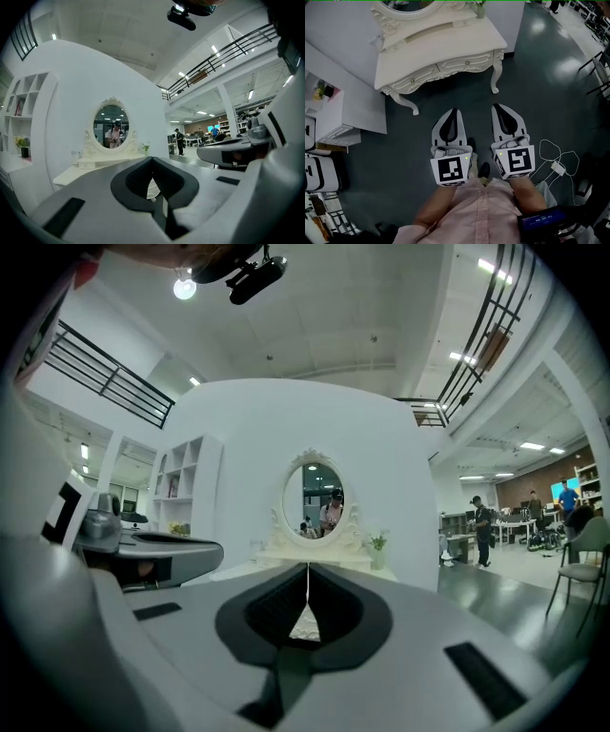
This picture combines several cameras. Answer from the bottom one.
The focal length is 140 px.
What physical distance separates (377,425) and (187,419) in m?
2.58

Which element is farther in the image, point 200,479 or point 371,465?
point 200,479

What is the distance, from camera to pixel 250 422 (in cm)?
133.9

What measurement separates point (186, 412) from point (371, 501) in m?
2.94

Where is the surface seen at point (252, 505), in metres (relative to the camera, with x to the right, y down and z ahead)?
(-0.444, 0.124, 1.134)

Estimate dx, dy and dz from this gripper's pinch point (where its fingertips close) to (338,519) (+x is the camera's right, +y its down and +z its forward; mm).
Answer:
(220, 143, 830)

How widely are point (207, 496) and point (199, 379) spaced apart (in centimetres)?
528.5

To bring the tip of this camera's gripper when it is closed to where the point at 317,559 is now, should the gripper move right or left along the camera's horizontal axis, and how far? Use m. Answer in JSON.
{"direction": "right", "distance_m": 0.073}

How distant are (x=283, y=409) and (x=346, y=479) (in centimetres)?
92.6

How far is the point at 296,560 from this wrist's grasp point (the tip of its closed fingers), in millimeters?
816

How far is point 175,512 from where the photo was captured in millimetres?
1299

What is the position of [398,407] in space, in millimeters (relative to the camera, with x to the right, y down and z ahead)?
(795, -722, 1015)

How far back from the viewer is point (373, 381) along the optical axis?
395.1 cm

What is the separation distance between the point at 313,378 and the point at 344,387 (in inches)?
166.03

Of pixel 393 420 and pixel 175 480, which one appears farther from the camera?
pixel 175 480

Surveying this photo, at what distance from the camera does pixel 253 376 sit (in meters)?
3.97

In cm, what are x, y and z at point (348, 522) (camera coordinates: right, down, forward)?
(26.6, 20.7, 89.0)

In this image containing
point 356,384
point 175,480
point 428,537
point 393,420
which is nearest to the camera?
point 428,537

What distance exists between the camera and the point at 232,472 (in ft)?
4.18

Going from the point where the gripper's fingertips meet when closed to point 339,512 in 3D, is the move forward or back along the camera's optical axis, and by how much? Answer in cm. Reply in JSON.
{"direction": "forward", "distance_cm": 85.4}

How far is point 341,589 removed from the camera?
6.8cm

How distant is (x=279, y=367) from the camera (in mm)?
3778

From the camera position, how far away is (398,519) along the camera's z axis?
0.85m

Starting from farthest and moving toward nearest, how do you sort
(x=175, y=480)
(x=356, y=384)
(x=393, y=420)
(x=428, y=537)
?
(x=356, y=384), (x=175, y=480), (x=393, y=420), (x=428, y=537)

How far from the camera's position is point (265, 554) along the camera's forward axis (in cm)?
94.2

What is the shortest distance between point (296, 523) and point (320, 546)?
24.3 cm

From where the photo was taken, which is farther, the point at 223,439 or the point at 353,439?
the point at 223,439
